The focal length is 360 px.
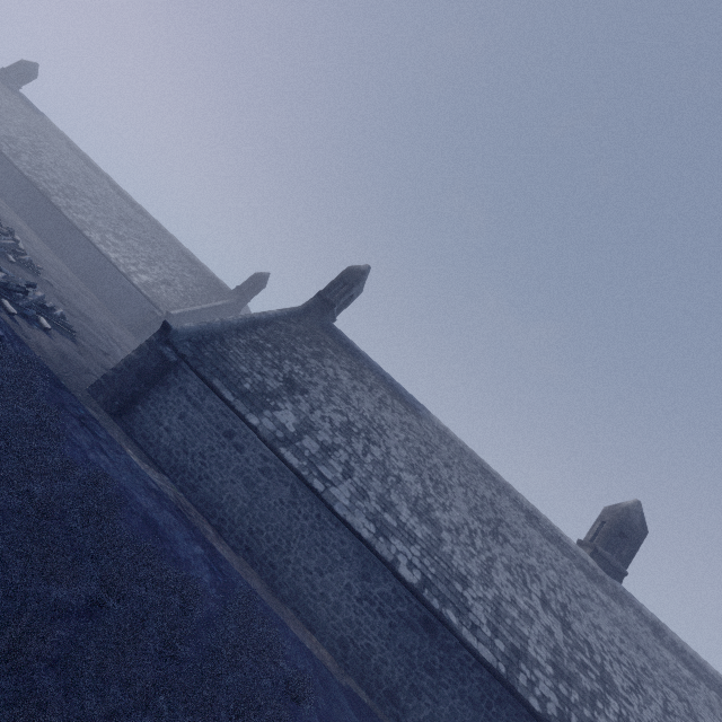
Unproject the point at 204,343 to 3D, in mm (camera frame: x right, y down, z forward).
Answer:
(-5775, -646, 13344)

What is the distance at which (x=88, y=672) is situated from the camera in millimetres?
4082

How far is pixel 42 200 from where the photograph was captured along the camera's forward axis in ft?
106

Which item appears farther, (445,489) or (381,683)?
(445,489)

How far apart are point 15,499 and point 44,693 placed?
9.52 ft

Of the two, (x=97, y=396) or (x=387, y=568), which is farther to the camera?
(x=97, y=396)

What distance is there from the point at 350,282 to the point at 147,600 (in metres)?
16.7

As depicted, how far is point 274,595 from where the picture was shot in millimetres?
10484

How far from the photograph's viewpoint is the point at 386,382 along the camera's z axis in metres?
18.8

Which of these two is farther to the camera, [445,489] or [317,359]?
[317,359]

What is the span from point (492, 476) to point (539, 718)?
30.1 ft

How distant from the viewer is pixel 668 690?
1385 centimetres

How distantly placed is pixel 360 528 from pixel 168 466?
20.9ft

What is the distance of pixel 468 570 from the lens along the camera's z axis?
12391 millimetres

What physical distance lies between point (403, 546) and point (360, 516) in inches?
67.1

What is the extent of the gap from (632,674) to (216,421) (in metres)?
17.7

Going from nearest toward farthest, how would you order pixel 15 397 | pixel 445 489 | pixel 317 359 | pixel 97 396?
1. pixel 15 397
2. pixel 97 396
3. pixel 445 489
4. pixel 317 359

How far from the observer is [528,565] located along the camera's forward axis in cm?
1446

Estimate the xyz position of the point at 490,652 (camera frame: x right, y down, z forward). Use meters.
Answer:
(3.76, 8.49, 10.52)

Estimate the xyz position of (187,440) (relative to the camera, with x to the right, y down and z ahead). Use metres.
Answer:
(-5.62, 2.58, 11.71)

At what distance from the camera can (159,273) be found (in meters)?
33.2

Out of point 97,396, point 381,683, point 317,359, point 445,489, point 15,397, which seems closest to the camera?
point 15,397

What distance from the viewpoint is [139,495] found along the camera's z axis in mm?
8867
